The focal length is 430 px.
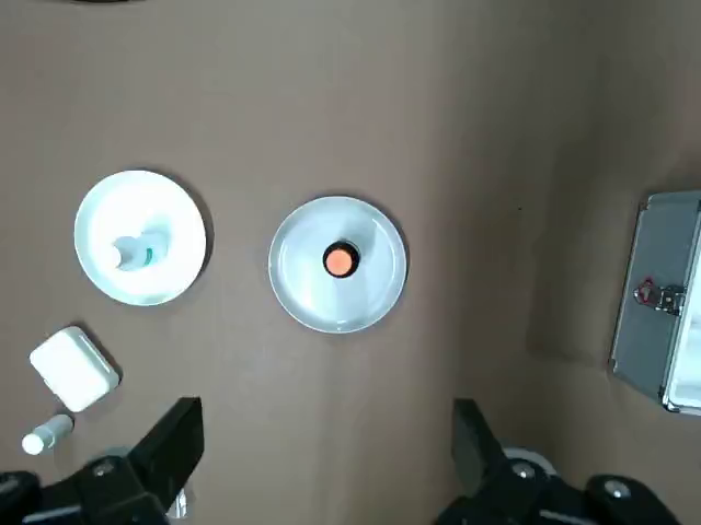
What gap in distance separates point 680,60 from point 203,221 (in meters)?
0.659

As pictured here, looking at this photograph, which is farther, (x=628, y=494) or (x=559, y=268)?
(x=559, y=268)

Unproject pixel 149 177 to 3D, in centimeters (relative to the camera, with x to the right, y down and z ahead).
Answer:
(-27.1, -12.2, 56.5)

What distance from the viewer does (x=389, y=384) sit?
60.6 centimetres

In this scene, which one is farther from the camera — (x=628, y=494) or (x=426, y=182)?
(x=426, y=182)

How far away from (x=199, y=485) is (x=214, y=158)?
0.484m

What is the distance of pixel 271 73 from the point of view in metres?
0.561

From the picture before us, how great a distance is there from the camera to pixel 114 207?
57.9 centimetres

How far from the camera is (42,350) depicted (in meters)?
0.592

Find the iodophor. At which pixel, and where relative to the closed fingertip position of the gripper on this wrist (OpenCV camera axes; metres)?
(341, 258), offset (-0.005, -0.062, 0.329)

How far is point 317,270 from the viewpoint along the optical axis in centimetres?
58.6

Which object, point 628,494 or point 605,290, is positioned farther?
point 605,290

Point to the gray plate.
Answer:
(297,283)

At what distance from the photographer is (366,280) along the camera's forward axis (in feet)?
1.919

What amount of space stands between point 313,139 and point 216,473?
1.668 feet

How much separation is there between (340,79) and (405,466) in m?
0.552

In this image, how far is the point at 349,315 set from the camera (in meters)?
0.591

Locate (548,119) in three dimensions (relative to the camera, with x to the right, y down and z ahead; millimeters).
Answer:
(257, -196, 555)

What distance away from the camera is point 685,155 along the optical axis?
55.3 centimetres
